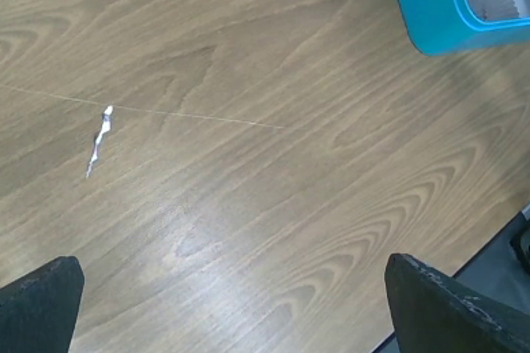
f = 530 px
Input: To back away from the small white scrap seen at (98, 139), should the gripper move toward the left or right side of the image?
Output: right
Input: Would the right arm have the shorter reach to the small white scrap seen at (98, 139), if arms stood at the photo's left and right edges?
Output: no
